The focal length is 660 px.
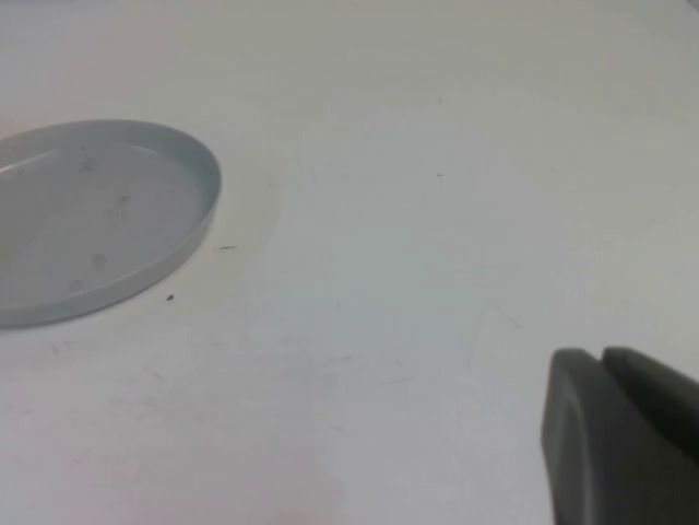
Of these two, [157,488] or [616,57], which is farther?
[616,57]

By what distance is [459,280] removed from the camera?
1.180ft

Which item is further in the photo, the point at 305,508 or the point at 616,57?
the point at 616,57

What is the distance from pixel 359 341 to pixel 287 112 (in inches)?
10.00

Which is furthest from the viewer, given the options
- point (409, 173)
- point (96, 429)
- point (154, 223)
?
point (409, 173)

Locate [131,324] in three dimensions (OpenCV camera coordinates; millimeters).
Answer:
(-110, 24, 338)

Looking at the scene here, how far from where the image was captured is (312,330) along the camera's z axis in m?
0.333

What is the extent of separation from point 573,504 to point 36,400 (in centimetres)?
28.4

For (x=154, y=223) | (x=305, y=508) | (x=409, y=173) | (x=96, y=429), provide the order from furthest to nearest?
(x=409, y=173)
(x=154, y=223)
(x=96, y=429)
(x=305, y=508)

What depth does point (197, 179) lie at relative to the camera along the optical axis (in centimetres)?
43.5

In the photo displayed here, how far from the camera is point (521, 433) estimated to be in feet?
0.931

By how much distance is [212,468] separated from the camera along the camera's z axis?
0.273 meters

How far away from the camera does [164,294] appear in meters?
0.355

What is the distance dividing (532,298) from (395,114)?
0.220 m

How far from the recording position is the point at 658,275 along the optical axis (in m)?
0.361

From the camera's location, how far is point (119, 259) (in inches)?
14.79

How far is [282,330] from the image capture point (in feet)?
1.093

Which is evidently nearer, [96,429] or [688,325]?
[96,429]

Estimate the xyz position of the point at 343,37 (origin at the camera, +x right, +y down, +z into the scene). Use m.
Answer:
(-0.004, -0.227, 0.632)

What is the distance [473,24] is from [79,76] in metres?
0.369

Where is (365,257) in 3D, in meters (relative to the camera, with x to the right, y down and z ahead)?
(0.010, -0.011, 0.377)

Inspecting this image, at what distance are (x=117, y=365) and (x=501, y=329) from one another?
18.8cm

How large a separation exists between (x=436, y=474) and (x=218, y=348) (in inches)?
4.80
